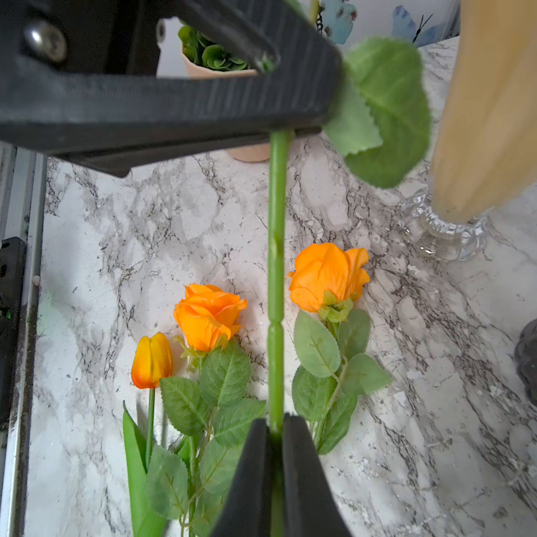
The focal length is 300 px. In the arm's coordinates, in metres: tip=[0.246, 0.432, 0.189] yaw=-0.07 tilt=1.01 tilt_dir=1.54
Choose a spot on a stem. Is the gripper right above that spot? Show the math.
Stem: pixel (275, 278)
Going straight down, the gripper lands at: (283, 454)
Error right in the picture ~ 0.003 m
Error up in the picture ~ 0.033 m
Picture right, in the arm's axes = (cos(yaw), sin(yaw)) = (cos(-0.07), sin(-0.07)) = (0.998, -0.070)
Picture up, in the arm's axes = (-sin(yaw), cos(yaw)) = (0.070, 0.998)
Move = error right * picture right + error up * picture up = 0.003 * (0.998, -0.070) + 0.033 * (0.070, 0.998) = (0.005, 0.033) m
Goal = tip + move = (0.246, 0.432) + (0.005, 0.033) = (0.251, 0.465) m
Length of the move = sqrt(0.005**2 + 0.033**2) = 0.033 m
Lined up (within 0.02 m)? 0.033 >= 0.02, so no
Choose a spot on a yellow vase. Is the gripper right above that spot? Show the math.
Yellow vase: pixel (534, 92)
Going straight down, the gripper lands at: (283, 454)
Error right in the picture ~ 0.143 m
Error up in the picture ~ 0.154 m
Picture right, in the arm's axes = (cos(yaw), sin(yaw)) = (cos(-0.07), sin(-0.07)) = (0.998, -0.070)
Picture up, in the arm's axes = (-sin(yaw), cos(yaw)) = (0.070, 0.998)
Move = error right * picture right + error up * picture up = 0.143 * (0.998, -0.070) + 0.154 * (0.070, 0.998) = (0.153, 0.144) m
Goal = tip + move = (0.246, 0.432) + (0.153, 0.144) = (0.399, 0.576) m
Length of the move = sqrt(0.153**2 + 0.144**2) = 0.210 m
Lined up (within 0.02 m)? 0.210 >= 0.02, so no
